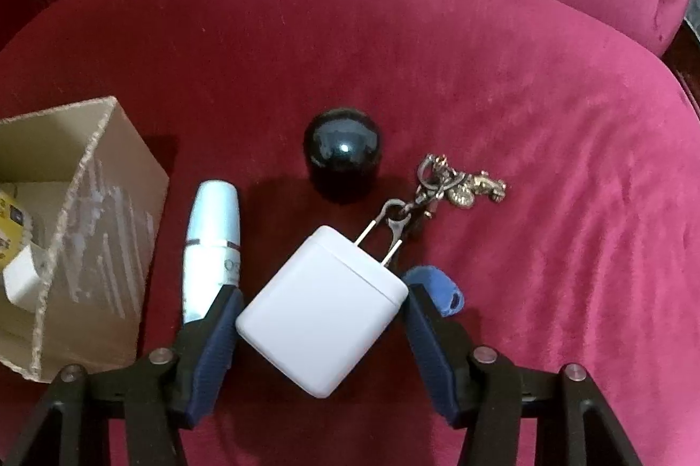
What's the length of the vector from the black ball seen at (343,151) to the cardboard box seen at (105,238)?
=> About 4.2 in.
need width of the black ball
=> About 1.3 in.
